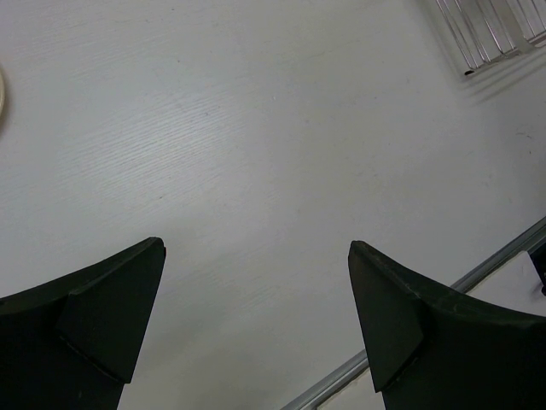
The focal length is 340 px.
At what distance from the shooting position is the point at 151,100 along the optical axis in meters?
0.397

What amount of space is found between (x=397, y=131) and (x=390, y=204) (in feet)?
0.361

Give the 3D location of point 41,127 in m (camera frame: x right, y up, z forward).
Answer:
(-0.247, 0.088, 0.363)

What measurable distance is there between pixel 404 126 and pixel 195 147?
0.306 m

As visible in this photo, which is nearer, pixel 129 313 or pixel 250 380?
pixel 129 313

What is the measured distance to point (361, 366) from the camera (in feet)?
1.441

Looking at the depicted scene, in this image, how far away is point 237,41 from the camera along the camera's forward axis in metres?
0.434

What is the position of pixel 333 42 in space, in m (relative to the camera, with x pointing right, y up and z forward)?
(0.094, 0.235, 0.472)

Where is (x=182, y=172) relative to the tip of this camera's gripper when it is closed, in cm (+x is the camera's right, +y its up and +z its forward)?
(-9.5, 6.0, 25.0)

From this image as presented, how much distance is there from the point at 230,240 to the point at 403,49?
38.9 centimetres

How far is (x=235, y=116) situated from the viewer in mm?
424

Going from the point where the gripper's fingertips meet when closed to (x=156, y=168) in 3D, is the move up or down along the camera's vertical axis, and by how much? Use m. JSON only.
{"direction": "up", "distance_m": 0.063}

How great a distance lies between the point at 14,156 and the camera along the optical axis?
1.158ft

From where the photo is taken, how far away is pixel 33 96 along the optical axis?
363 mm

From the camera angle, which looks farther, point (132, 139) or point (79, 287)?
point (132, 139)

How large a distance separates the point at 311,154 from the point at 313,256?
135 millimetres

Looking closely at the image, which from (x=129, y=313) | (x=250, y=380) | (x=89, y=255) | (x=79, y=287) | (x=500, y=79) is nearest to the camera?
(x=79, y=287)

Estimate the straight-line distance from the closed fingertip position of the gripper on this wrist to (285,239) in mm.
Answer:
280

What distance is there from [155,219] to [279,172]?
163 millimetres

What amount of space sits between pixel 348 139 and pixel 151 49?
278 mm

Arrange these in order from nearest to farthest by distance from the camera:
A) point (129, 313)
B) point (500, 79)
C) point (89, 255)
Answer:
point (129, 313) → point (89, 255) → point (500, 79)

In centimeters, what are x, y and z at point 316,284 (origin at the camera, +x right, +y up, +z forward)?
(6.4, -9.9, 43.3)

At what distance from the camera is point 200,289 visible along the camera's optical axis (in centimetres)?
39.3

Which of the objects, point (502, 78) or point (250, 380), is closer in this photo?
point (250, 380)

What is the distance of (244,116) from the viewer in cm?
42.7

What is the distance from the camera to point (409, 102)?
499mm

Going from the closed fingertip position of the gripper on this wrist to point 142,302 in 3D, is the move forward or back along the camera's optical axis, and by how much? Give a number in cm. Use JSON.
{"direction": "back", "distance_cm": 2.3}
